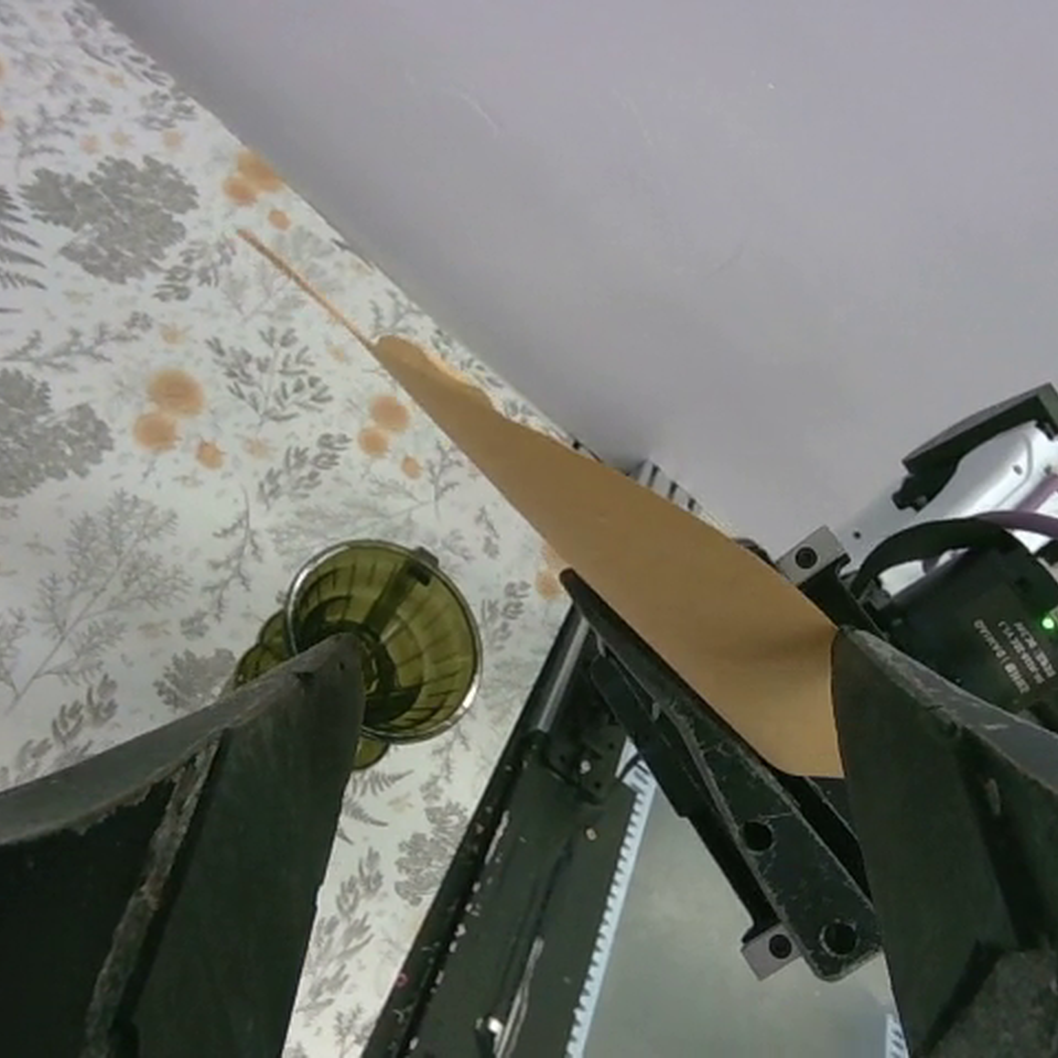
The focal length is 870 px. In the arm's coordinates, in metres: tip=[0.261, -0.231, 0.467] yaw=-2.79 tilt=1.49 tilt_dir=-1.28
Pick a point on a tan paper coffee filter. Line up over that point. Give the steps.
Tan paper coffee filter: at (719, 616)
Spot straight below the gripper: (77, 969)
Offset right in the picture ≈ 0.029 m
Offset up in the picture ≈ 0.014 m
Picture right, in the arm's axes = (cos(yaw), sin(yaw)) = (cos(-2.79), sin(-2.79)) = (-0.939, -0.344)
Picture up, in the arm's axes = (-sin(yaw), cos(yaw)) = (0.344, -0.939)
Move = offset right · picture right + offset up · picture up = 0.029 · (-0.939, -0.344) + 0.014 · (0.344, -0.939) = (-0.022, -0.023) m
New position = tip + move = (0.261, -0.231) + (-0.022, -0.023) = (0.239, -0.254) m
Distance to move = √((-0.022)² + (-0.023)²) = 0.032 m
Lined up to begin with (within 0.02 m)? 0.032 ≥ 0.02, so no
